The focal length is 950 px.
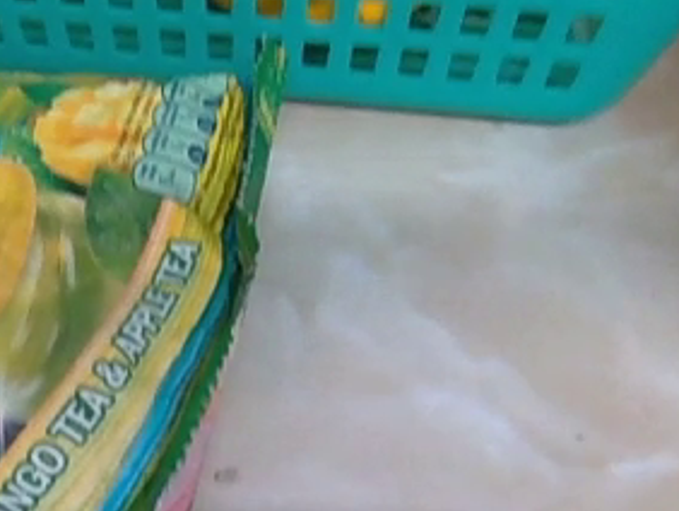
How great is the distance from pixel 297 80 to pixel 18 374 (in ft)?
0.35

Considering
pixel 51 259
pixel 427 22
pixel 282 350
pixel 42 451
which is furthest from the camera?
pixel 427 22

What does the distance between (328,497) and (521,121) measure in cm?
11.3

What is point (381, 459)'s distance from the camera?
0.17 meters

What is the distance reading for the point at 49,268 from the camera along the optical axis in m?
0.16

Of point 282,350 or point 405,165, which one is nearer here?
point 282,350

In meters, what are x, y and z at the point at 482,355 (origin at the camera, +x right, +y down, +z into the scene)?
(0.028, 0.020, 0.191)

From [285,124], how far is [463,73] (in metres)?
0.04

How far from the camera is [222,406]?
17.6 cm

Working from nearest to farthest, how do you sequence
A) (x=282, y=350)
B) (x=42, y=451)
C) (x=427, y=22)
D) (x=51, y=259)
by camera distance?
(x=42, y=451) → (x=51, y=259) → (x=282, y=350) → (x=427, y=22)

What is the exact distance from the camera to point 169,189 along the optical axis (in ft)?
0.57

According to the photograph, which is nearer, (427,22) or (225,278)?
(225,278)

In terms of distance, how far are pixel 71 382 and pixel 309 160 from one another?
94mm

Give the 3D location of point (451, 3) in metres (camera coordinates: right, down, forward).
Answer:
(0.021, -0.050, 0.202)

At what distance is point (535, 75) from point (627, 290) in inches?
2.01

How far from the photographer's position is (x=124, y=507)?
0.449 feet

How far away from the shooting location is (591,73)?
0.722ft

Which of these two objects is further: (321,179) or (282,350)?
(321,179)

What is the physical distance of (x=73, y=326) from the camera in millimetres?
153

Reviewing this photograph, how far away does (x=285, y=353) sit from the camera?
0.19m

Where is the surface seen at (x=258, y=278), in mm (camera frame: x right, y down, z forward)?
(-17, 5, 198)

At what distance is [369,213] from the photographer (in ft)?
0.70

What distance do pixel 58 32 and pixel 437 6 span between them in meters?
0.08
